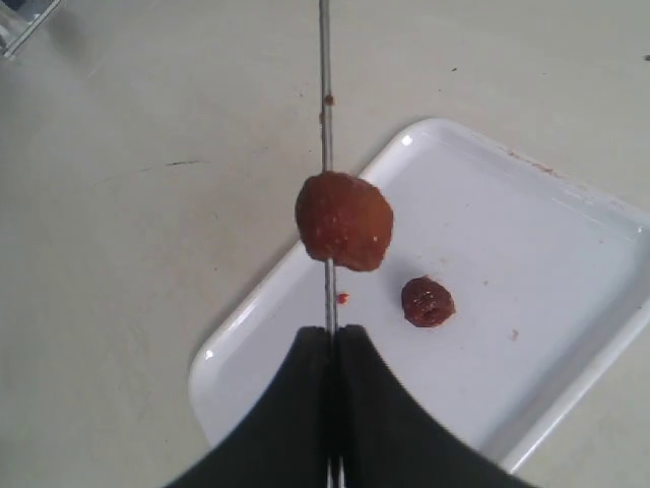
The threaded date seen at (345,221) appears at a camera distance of 4.3 in.
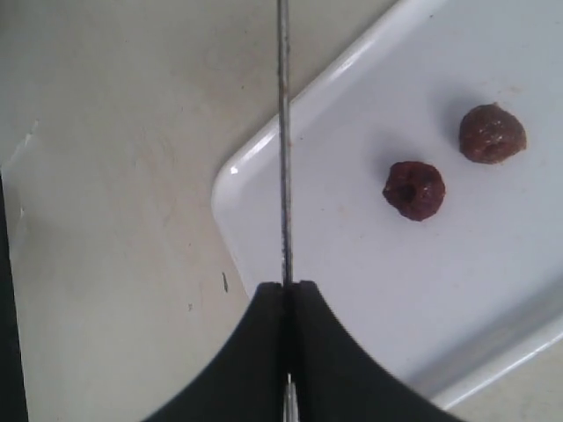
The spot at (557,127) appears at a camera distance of 8.0 in.
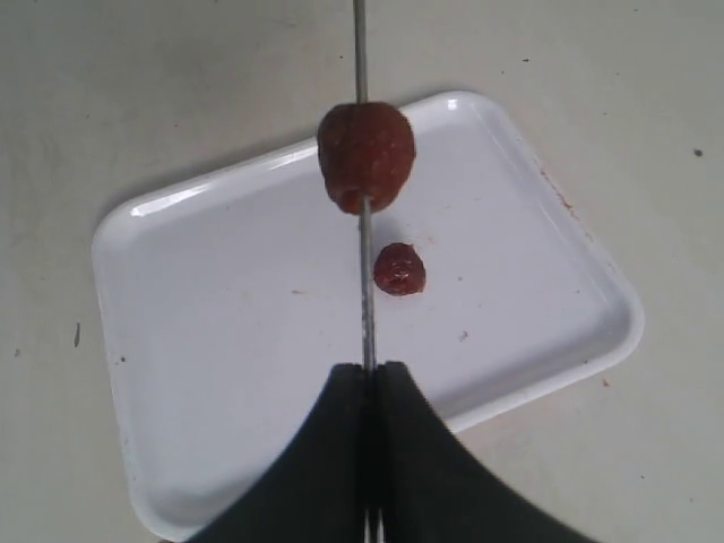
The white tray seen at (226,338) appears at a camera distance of 11.7 in.
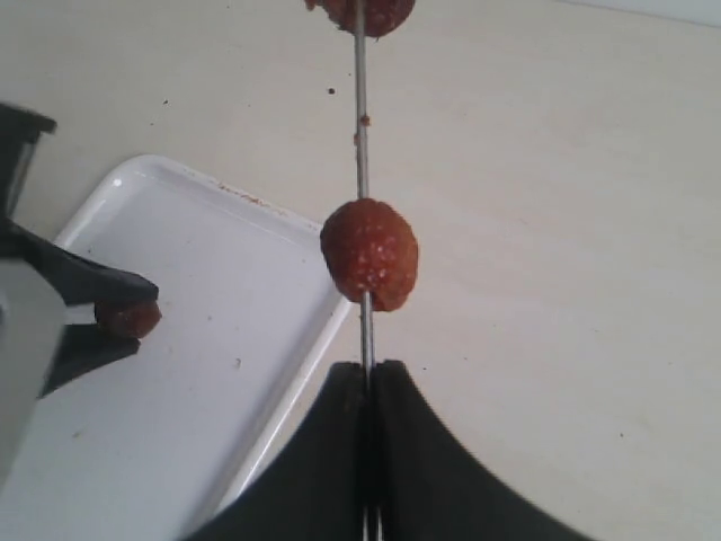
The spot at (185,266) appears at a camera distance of 13.0 in.
